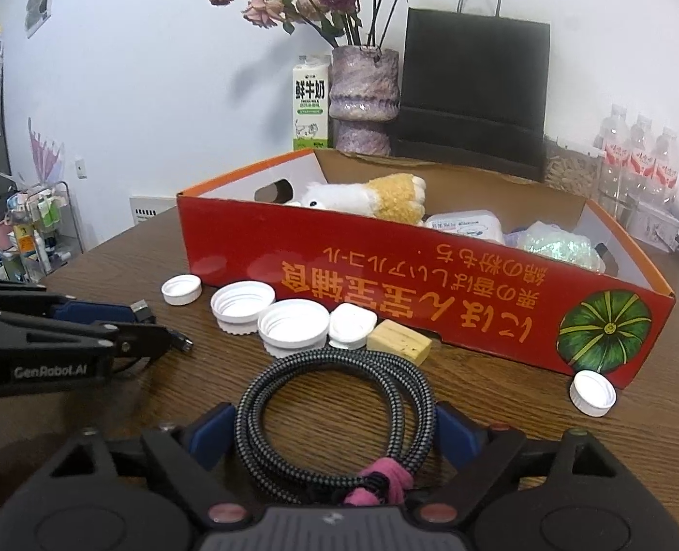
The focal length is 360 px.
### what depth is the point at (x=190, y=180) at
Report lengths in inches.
40.0 inches

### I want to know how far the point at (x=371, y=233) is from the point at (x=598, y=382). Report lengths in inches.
6.3 inches

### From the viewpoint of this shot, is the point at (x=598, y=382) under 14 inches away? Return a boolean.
True

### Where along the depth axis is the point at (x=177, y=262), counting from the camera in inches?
12.1 inches

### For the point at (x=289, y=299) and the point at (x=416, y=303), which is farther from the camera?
The point at (x=289, y=299)

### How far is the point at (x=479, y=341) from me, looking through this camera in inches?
7.8 inches

